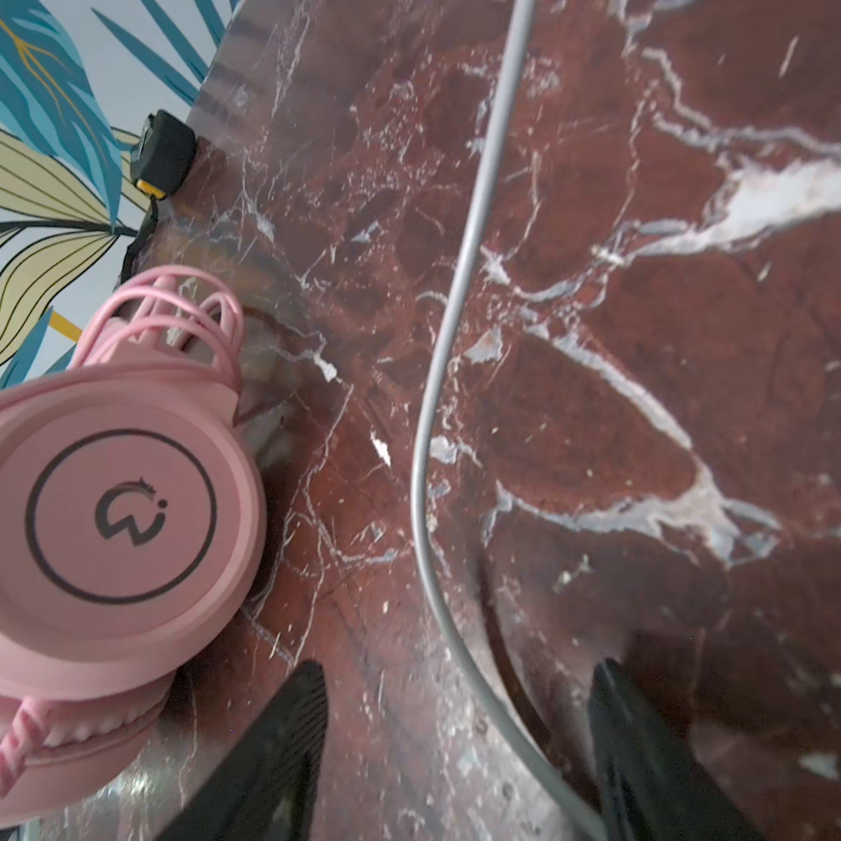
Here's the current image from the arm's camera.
1. how far till the fingertips are even with the pink headset at 70,512
A. 11 cm B. 5 cm
B.
2. lateral offset of the pink headset at 70,512 from the gripper fingers?
A. left by 11 cm B. right by 11 cm
A.
